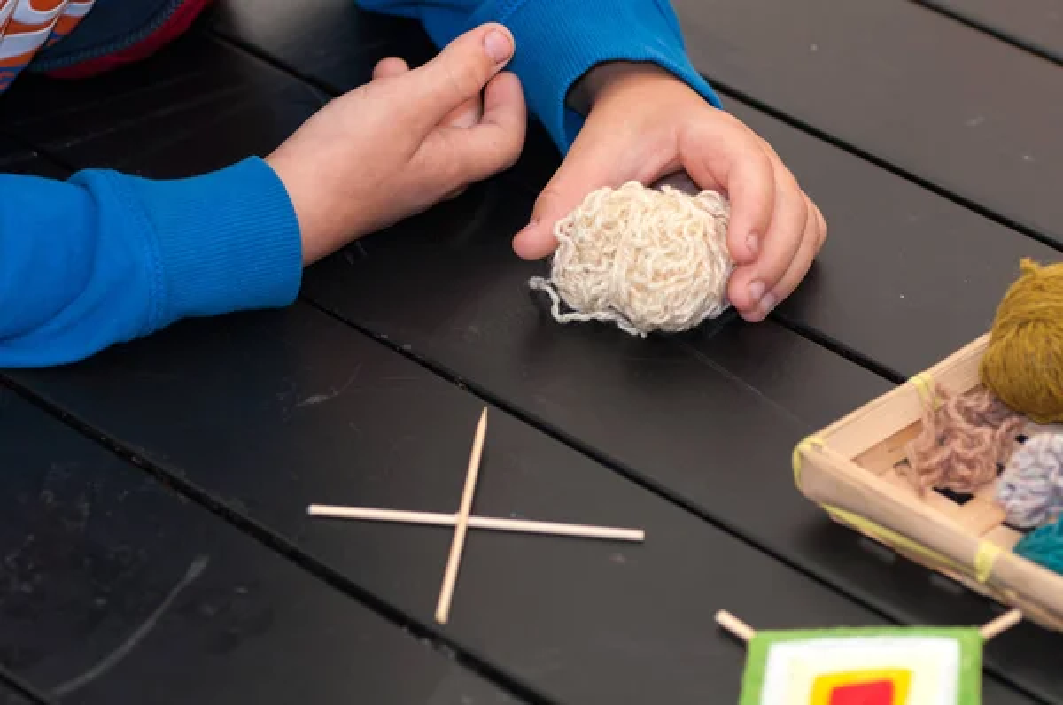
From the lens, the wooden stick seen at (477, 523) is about 87.2 cm away.
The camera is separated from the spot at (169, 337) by 95.0 cm.
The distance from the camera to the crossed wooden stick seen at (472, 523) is 87.2 cm.
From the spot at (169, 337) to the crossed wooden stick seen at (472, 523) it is 15.9 cm.
